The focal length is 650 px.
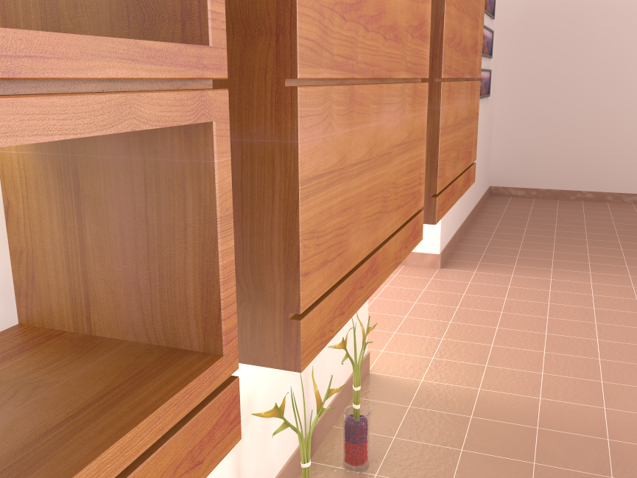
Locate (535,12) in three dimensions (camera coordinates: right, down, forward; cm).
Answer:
(217, -227, 652)

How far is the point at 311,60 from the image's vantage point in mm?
931

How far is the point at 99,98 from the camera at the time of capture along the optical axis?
20.4 inches

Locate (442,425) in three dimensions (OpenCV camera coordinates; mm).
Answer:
(457, 684, 2382)

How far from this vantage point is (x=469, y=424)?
2.39 meters

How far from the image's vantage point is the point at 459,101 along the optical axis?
223cm

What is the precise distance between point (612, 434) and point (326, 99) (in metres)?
1.90

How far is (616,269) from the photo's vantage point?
432 centimetres

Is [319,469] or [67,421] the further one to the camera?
[319,469]

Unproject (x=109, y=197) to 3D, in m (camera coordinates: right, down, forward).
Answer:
(-0.24, -0.05, 0.76)

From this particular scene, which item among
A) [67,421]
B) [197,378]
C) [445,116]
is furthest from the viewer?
[445,116]

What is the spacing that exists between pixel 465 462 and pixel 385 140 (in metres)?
1.29

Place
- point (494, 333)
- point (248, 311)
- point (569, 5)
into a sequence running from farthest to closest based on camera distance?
point (569, 5) > point (494, 333) > point (248, 311)

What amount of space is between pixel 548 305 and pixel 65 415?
339 cm

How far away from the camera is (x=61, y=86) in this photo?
0.51 metres

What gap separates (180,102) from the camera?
63 centimetres

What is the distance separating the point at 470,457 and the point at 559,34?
546 centimetres

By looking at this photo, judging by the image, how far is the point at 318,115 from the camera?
38.3 inches

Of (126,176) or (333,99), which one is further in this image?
(333,99)

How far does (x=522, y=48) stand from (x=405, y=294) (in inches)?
155

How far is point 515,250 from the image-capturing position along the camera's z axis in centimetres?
479

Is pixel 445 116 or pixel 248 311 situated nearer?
pixel 248 311

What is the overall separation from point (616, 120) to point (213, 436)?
667 centimetres
